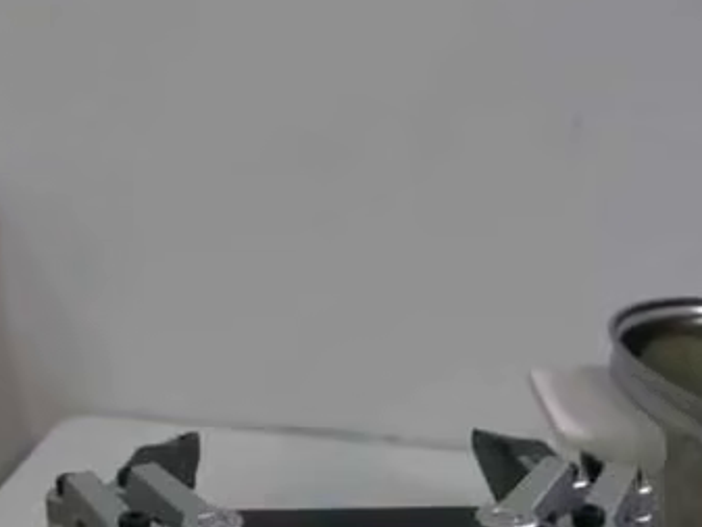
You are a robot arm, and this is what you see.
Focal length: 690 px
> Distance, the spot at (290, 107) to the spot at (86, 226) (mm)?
My estimate is 228 mm.
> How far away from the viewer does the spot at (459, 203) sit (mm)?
Looks like 643 mm.
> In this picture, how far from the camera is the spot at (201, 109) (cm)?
Roughly 62.7 cm.
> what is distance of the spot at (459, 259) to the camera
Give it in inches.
It's 25.7 in away.
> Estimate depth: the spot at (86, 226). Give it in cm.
Estimated at 64.9 cm.
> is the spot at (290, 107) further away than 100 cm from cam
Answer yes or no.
No.
